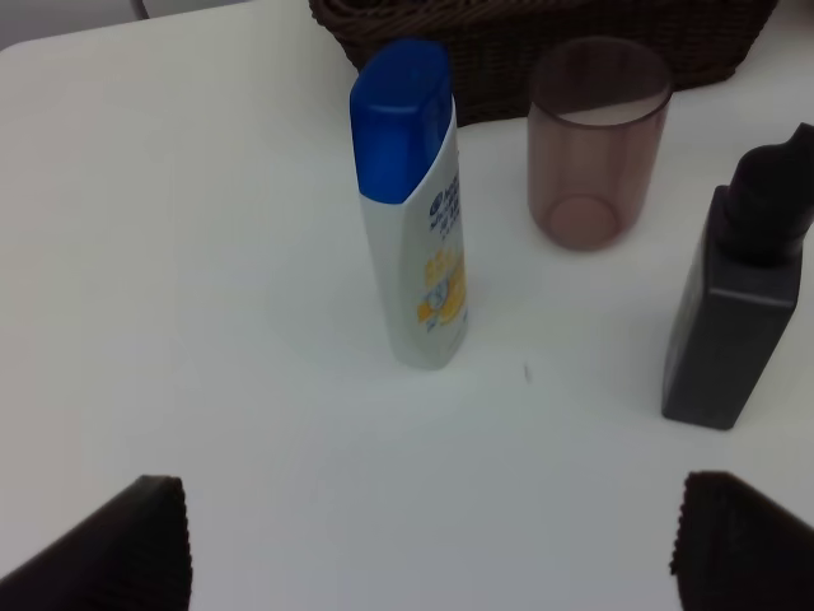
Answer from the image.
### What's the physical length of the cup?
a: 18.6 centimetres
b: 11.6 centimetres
b: 11.6 centimetres

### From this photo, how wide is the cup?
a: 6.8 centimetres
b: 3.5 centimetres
a: 6.8 centimetres

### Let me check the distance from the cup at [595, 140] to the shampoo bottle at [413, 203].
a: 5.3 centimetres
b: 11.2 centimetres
b: 11.2 centimetres

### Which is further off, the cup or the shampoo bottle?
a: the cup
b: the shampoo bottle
a: the cup

